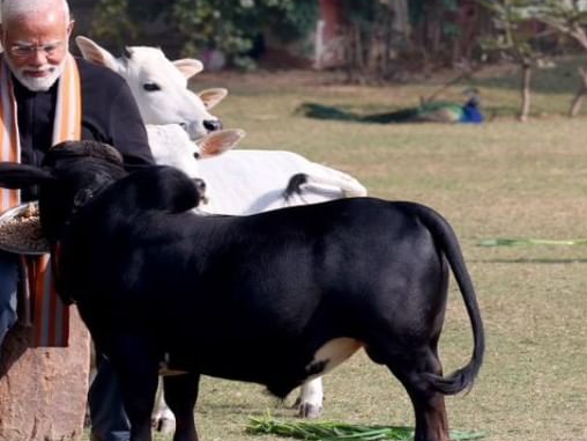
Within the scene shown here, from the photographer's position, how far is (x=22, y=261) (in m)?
14.4

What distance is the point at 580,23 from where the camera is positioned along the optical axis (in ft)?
155

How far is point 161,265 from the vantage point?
13671 mm

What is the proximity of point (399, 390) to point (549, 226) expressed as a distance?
38.9 ft

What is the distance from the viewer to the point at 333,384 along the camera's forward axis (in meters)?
18.0

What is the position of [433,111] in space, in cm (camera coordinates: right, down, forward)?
(142, -110, 4570)

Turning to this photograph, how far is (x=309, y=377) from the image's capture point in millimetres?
13691

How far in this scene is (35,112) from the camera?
47.4 feet

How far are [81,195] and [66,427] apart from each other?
179 centimetres

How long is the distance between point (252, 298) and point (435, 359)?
0.57 m

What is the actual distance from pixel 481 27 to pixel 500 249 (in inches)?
1217

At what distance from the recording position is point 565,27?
154ft

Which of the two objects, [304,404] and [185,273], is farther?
[304,404]

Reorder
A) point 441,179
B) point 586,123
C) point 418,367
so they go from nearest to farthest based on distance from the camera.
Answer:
point 418,367 → point 441,179 → point 586,123

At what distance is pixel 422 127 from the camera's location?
44.0 metres

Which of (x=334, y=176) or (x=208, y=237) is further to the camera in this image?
(x=334, y=176)

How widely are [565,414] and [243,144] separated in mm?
22392

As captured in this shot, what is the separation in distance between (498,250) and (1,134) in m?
12.8

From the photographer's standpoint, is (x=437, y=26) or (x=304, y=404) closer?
(x=304, y=404)

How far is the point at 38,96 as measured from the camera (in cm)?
1445

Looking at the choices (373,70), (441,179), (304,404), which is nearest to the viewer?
(304,404)

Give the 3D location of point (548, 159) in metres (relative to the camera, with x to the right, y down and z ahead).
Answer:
(2.16, -0.52, 38.40)

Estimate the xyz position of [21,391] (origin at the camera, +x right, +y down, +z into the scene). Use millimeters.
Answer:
(-910, 572, 15184)
